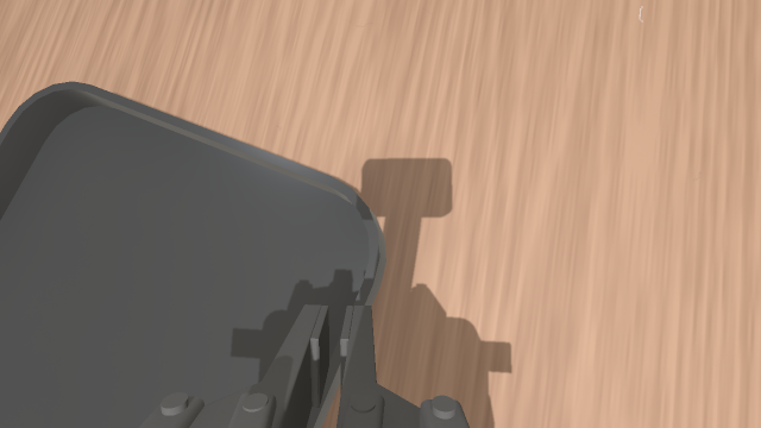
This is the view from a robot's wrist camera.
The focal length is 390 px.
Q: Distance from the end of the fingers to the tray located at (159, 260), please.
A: Roughly 129 millimetres.
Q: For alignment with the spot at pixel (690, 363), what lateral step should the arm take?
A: Estimate: 142 millimetres right.
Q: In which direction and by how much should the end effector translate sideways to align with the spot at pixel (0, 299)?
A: For the spot at pixel (0, 299): 193 millimetres left.
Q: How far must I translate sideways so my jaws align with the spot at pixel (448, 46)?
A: Approximately 50 millimetres right.
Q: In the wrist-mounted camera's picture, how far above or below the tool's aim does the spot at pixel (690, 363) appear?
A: The spot at pixel (690, 363) is 31 millimetres down.
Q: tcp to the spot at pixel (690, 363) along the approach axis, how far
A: About 33 millimetres along the axis.
